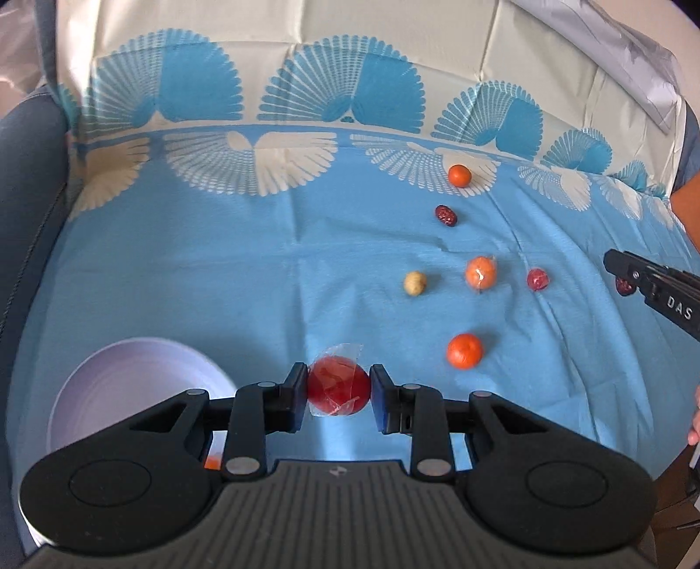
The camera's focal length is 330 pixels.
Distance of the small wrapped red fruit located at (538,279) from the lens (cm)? About 36.9 centimetres from the camera.
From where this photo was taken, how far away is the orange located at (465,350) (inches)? 11.6 inches.
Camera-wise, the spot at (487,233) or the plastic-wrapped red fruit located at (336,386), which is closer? The plastic-wrapped red fruit located at (336,386) is closest.
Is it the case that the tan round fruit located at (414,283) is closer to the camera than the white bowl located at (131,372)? no
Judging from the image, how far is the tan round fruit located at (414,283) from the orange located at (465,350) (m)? About 0.088 metres, straight-line.
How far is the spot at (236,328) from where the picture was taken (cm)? It's 30.0 centimetres away.
